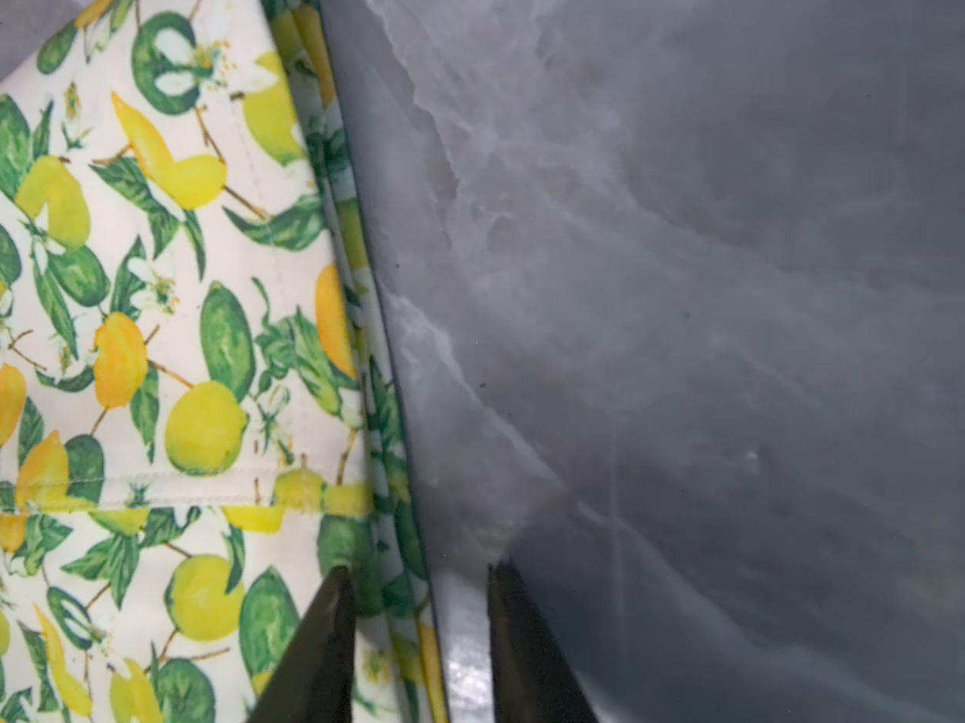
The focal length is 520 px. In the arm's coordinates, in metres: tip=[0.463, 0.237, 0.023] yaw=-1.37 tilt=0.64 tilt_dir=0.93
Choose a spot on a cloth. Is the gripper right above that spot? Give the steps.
Cloth: pixel (48, 420)
Where the gripper would land: (447, 570)
Offset right in the image ≈ -0.122 m
Offset up in the image ≈ 0.018 m
Image right, in the arm's axes = (cos(yaw), sin(yaw)) = (cos(-1.37), sin(-1.37)) = (0.199, -0.980)
Image up, in the arm's axes = (-sin(yaw), cos(yaw)) = (0.980, 0.199)
Move = offset right · image right + offset up · image up = -0.122 · (0.199, -0.980) + 0.018 · (0.980, 0.199) = (-0.007, 0.123) m
New position = tip + move = (0.463, 0.237) + (-0.007, 0.123) = (0.456, 0.360) m
Distance to move = √((-0.007)² + 0.123²) = 0.123 m
Lined up (within 0.02 m)? 0.123 ≥ 0.02, so no
